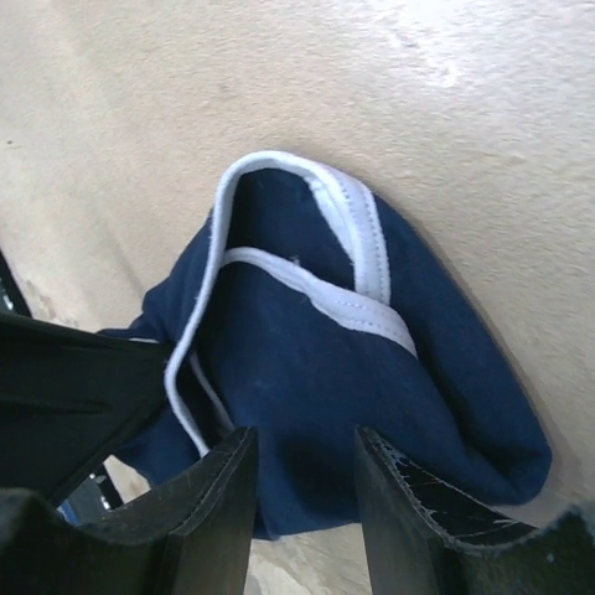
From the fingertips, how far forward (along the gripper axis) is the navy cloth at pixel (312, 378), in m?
0.012 metres.
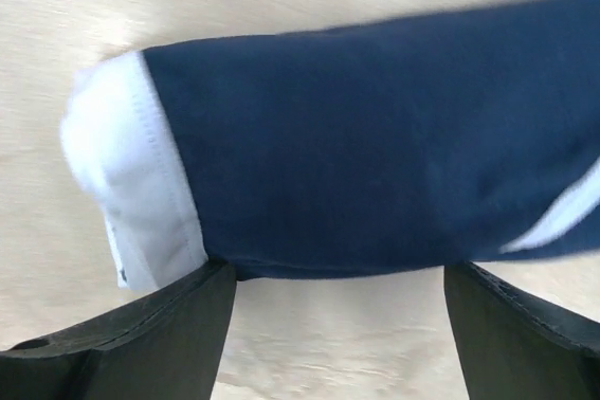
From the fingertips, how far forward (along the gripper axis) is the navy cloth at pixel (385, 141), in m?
0.018 metres.
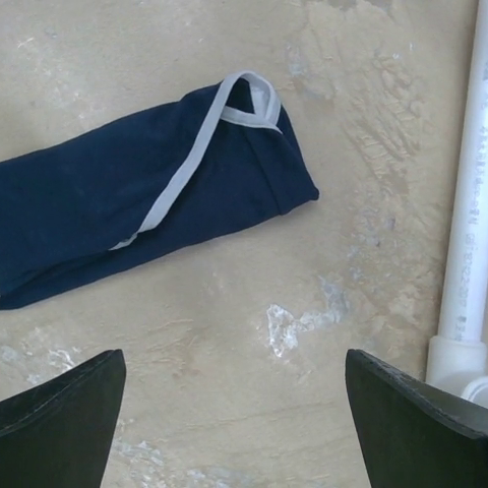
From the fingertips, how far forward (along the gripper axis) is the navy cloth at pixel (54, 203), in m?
0.114 metres.
